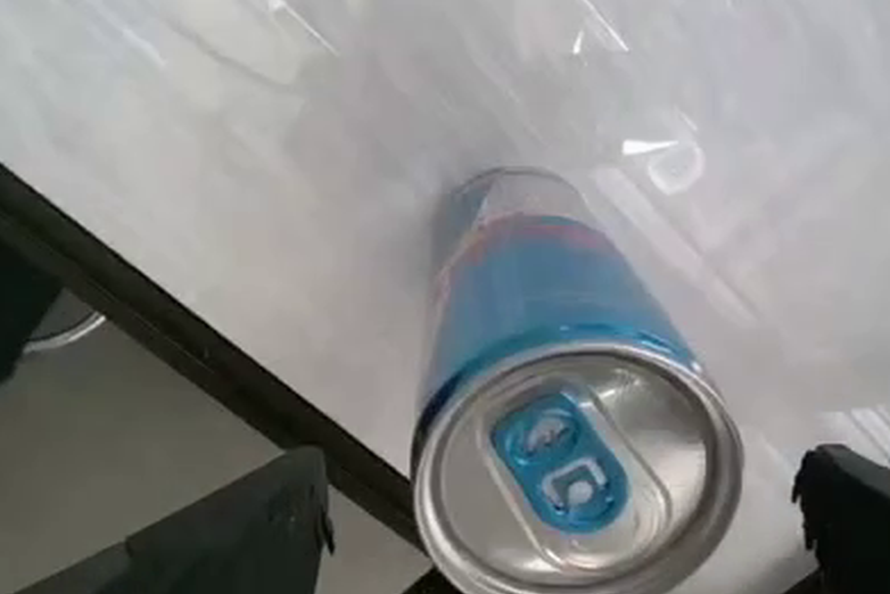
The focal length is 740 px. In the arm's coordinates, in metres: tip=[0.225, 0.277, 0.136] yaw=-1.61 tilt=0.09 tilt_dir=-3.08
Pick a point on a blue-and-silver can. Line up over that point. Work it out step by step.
Blue-and-silver can: at (561, 451)
Going straight down, the gripper lands at: (566, 439)
Offset right in the image ≈ -0.001 m
Offset up in the image ≈ -0.002 m
Image right, in the arm's axes = (cos(yaw), sin(yaw)) = (cos(-1.61), sin(-1.61)) = (-0.039, -0.999)
Image up, in the arm's axes = (-sin(yaw), cos(yaw)) = (0.999, -0.039)
Move = offset right × image right + offset up × image up = -0.001 × (-0.039, -0.999) + (-0.002) × (0.999, -0.039) = (-0.002, 0.001) m
New position = tip + move = (0.225, 0.277) + (-0.002, 0.001) = (0.223, 0.278) m
Distance to move = √((-0.002)² + 0.001²) = 0.002 m
Lined up before moving (within 0.02 m)? 0.002 < 0.02, so yes
